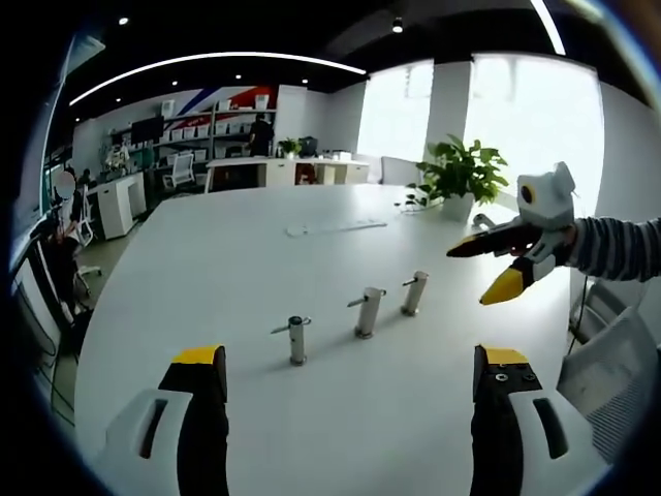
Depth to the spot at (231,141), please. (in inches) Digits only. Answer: 154.9
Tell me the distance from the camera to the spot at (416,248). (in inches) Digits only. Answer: 20.2
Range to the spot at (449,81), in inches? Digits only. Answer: 80.1
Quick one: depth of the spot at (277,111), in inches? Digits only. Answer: 165.3
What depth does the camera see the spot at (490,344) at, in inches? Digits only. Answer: 9.7
